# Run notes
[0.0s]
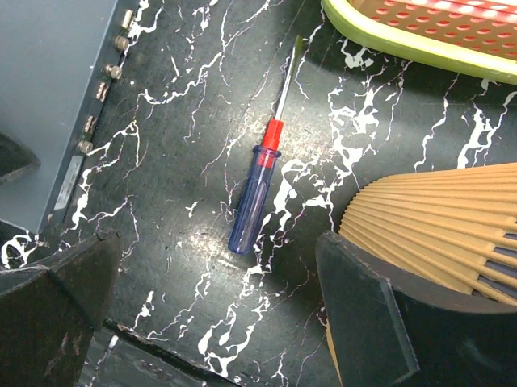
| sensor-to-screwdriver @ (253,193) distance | 30 centimeters. |
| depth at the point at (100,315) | 12 centimeters. |
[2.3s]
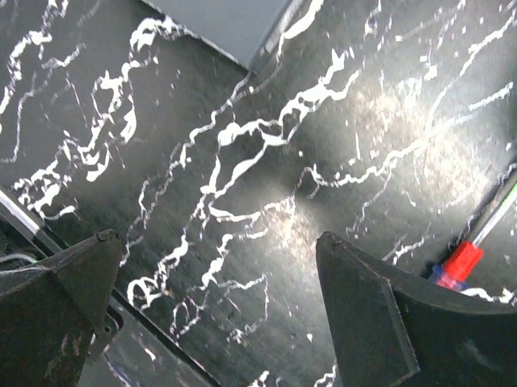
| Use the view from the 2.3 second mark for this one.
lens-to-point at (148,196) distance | 30 centimeters. |
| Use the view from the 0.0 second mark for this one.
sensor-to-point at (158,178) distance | 31 centimeters. |
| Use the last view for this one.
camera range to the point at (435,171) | 25 centimeters. |
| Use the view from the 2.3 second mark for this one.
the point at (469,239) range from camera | 25 centimeters. |
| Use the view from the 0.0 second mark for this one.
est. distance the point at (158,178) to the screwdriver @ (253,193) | 9 centimeters. |
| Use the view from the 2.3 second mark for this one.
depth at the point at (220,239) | 29 centimeters. |
